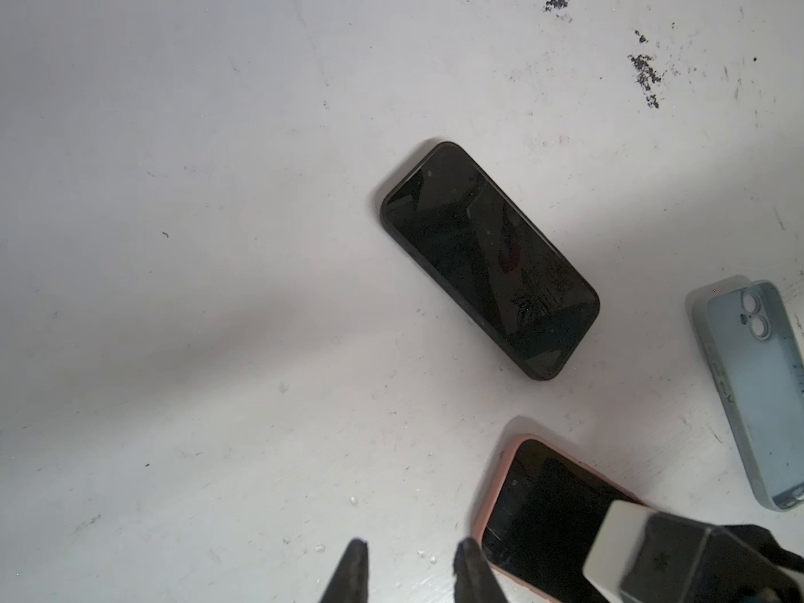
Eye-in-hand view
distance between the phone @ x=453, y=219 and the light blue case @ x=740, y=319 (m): 0.241
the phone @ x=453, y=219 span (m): 0.148
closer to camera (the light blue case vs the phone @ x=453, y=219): phone
